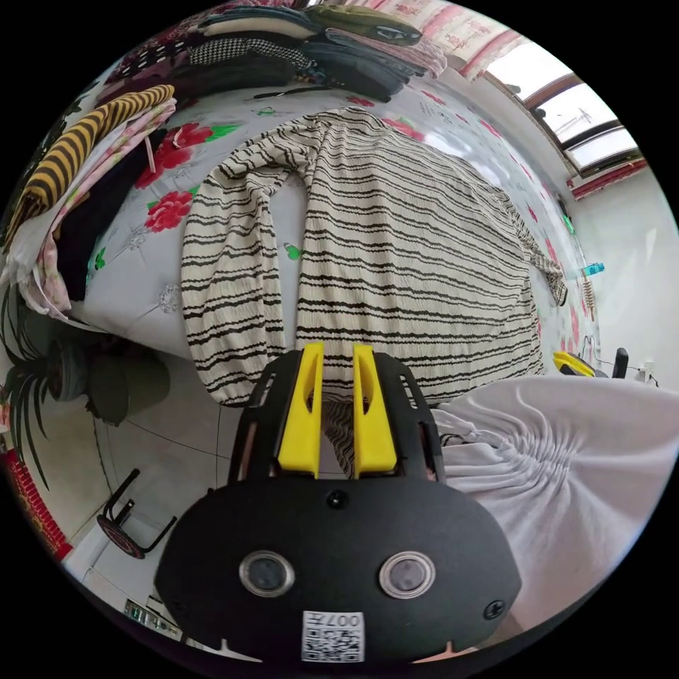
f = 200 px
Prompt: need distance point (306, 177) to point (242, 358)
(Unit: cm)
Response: 28.4 centimetres

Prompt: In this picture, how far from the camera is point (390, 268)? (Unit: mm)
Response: 264 millimetres

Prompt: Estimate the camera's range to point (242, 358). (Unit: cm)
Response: 21.8 centimetres

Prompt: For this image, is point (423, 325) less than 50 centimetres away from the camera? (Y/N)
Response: Y

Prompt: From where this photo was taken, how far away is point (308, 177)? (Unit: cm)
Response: 24.1 centimetres

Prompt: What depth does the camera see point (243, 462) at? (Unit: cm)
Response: 5.8 centimetres

